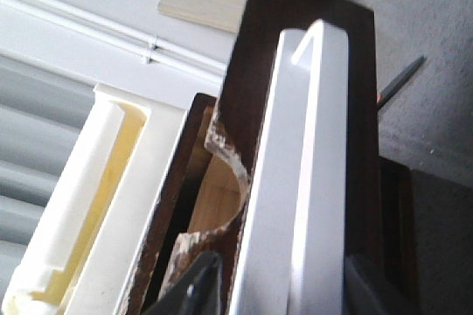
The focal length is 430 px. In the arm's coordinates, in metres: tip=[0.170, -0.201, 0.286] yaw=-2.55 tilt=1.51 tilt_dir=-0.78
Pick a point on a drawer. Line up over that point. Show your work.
Drawer: at (293, 188)
Where the gripper would land: (278, 283)
Error right in the picture ≈ 0.019 m
Error up in the picture ≈ 0.017 m
Picture right, in the arm's axes = (cos(yaw), sin(yaw)) = (cos(-2.55), sin(-2.55)) = (-0.830, -0.558)
Picture up, in the arm's axes = (-sin(yaw), cos(yaw)) = (0.558, -0.830)
Move = error right × picture right + error up × picture up = 0.019 × (-0.830, -0.558) + 0.017 × (0.558, -0.830) = (-0.006, -0.025) m
New position = tip + move = (0.170, -0.201) + (-0.006, -0.025) = (0.164, -0.226) m
Length of the move = √((-0.006)² + (-0.025)²) = 0.026 m
Lined up before the move (within 0.02 m)? 0.026 ≥ 0.02, so no
